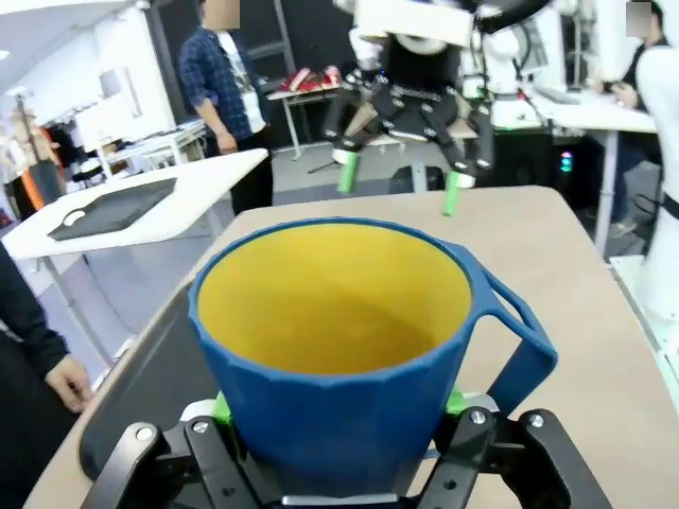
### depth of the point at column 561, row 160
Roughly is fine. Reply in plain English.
The estimated depth of the point at column 561, row 160 from the camera is 7 feet.

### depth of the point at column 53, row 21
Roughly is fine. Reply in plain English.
The estimated depth of the point at column 53, row 21 from the camera is 10 feet.

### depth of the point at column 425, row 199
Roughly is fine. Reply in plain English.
The estimated depth of the point at column 425, row 199 from the camera is 2 feet.

